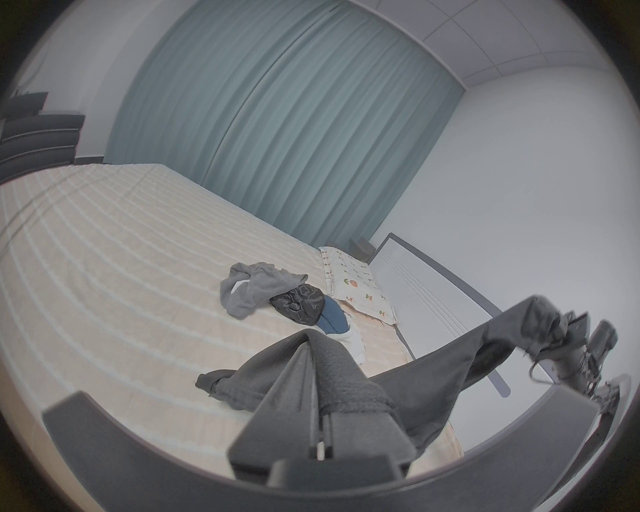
**Question:** Judging from the image, how far is the point at x=248, y=223 from the point at x=386, y=136? Report lengths in m.
**Answer:** 1.45 m

**Question:** What's the z-distance of the point at x=386, y=136 from the camera? Report lengths in m.
**Answer:** 1.36 m

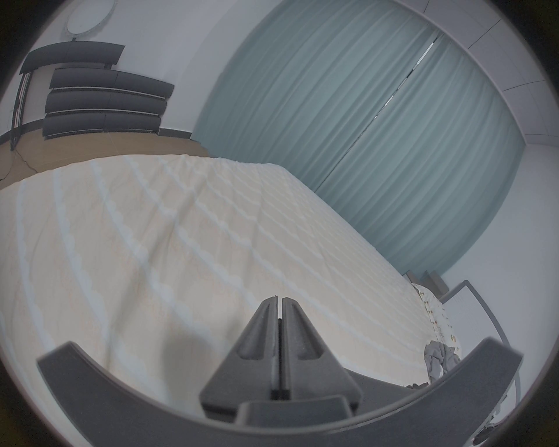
**Question:** Judging from the image, how far is the point at x=406, y=298 from the point at x=392, y=271? Report lengths in m.
**Answer:** 0.24 m

**Question:** What's the z-distance of the point at x=406, y=298 from the camera? Report lengths in m.
**Answer:** 0.62 m

